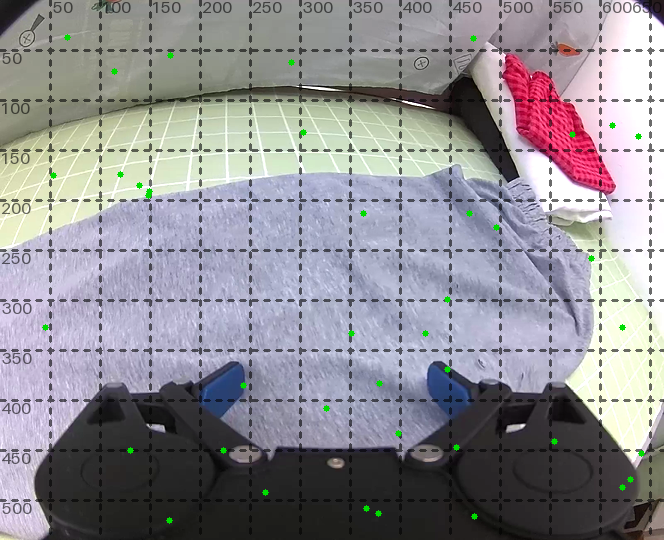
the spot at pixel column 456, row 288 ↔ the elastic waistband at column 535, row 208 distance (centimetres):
19.6
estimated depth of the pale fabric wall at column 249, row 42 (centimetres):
28.2
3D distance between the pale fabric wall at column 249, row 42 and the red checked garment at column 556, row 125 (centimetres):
45.5
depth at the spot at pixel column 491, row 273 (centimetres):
26.0
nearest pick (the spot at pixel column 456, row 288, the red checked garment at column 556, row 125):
spot at pixel column 456, row 288
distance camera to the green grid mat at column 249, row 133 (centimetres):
31.3
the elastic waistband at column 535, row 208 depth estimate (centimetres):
31.2
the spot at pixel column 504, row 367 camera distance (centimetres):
18.7
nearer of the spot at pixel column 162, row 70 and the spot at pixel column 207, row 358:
spot at pixel column 207, row 358
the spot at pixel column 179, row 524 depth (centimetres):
3.3
